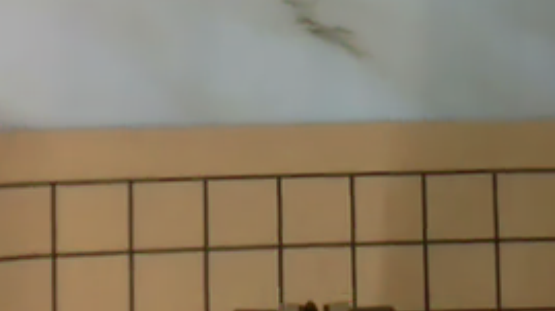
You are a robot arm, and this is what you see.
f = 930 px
How far is the spot at x=423, y=260 located from the spot at x=432, y=260 (cm)?
0.3 cm
How far is the spot at x=494, y=17 located from the spot at x=384, y=301 (cm)?
10.1 cm
How far is the spot at x=36, y=15 located from the spot at x=370, y=287 (cm)?
13.9 cm
Distance of the spot at x=423, y=260 from the lens (cm)?
30.8 cm
does the camera sit more than 13 cm from the spot at x=36, y=15
Write 1 for yes and 0 for no.
1
